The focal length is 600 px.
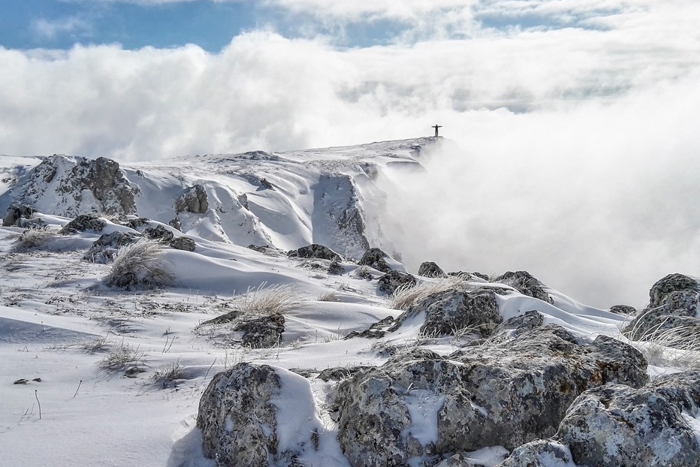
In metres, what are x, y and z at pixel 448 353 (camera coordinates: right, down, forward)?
(0.64, 0.78, 3.94)

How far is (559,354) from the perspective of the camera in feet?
10.1

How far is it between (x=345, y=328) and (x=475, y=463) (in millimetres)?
3390

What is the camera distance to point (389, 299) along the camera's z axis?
766cm

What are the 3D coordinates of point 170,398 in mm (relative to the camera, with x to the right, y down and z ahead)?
(-1036, 953, 3457)

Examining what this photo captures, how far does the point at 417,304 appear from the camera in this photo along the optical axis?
17.6 feet

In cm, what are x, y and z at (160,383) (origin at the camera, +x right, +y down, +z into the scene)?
(-118, 93, 370)

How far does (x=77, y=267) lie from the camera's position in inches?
304

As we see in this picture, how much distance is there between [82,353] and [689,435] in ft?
12.3

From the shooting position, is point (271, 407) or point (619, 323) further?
point (619, 323)

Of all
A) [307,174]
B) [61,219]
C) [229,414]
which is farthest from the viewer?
[307,174]

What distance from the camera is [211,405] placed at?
9.26 ft

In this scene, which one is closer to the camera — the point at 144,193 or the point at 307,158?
the point at 144,193

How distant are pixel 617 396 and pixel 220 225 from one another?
83.8 ft

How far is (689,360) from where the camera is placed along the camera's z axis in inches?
141

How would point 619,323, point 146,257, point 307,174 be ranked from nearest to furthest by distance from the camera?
point 619,323, point 146,257, point 307,174

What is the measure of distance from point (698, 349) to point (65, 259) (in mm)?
7576

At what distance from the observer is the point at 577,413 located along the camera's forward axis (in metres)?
2.35

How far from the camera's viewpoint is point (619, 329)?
16.7ft

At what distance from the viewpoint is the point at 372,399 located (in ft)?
8.88

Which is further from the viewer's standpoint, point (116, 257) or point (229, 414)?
point (116, 257)

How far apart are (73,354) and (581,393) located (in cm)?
339

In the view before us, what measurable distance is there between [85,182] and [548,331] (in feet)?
59.9
